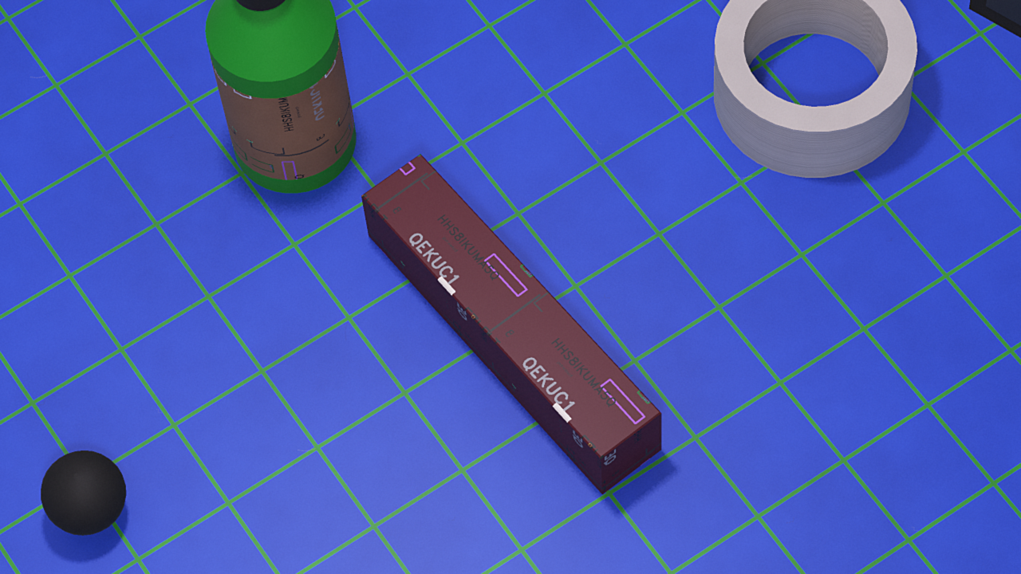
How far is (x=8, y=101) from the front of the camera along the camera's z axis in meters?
1.652

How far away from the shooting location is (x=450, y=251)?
1544 millimetres

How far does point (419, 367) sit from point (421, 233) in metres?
0.070

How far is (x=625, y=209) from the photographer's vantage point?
1603 mm

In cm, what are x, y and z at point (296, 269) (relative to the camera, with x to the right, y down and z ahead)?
(-11.3, -0.9, 159.5)

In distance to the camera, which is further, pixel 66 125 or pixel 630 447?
pixel 66 125

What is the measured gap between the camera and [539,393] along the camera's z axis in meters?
1.507

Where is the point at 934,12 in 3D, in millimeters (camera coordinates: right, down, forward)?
(232, -151, 1652)

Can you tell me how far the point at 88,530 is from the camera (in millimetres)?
1506

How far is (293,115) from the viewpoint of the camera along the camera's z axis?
1547mm

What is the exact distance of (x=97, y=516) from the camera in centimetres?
150.0

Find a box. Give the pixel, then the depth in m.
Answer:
(513, 324), 1.523 m

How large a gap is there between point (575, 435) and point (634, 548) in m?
0.066

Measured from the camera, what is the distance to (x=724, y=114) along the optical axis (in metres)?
1.607

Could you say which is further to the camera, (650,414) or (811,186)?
(811,186)

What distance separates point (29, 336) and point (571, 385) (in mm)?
295

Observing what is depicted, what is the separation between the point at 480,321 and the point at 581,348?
5.3 centimetres

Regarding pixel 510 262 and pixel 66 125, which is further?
pixel 66 125
